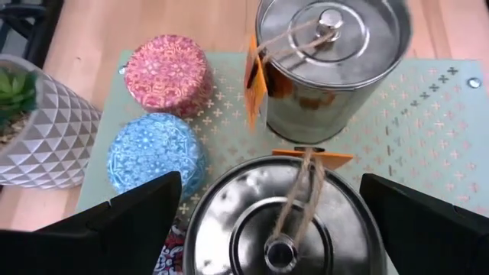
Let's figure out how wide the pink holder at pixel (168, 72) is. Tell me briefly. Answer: In reality, the pink holder at pixel (168, 72) is 6.5 cm wide.
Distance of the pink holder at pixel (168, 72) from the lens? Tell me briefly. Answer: The distance from the camera to the pink holder at pixel (168, 72) is 18.1 cm.
